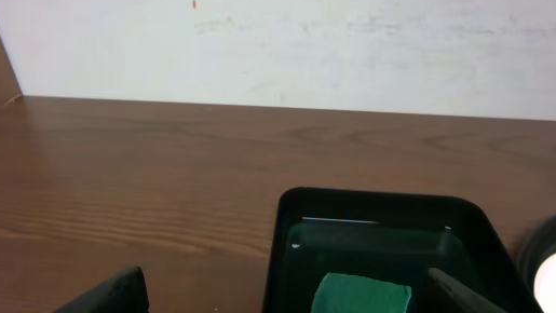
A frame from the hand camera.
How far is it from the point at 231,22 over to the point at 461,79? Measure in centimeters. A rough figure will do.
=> The distance separating the point at 231,22 and the point at 461,79 is roughly 37cm.
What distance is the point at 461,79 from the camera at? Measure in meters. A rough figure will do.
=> Relative to the camera, the point at 461,79 sits at a depth of 0.54m.
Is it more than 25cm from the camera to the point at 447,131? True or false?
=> True
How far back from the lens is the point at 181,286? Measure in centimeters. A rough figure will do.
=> The range from the camera to the point at 181,286 is 29cm.
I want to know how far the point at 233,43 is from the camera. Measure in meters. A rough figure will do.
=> From the lens, the point at 233,43 is about 0.56m away.
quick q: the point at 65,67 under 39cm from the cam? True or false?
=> False
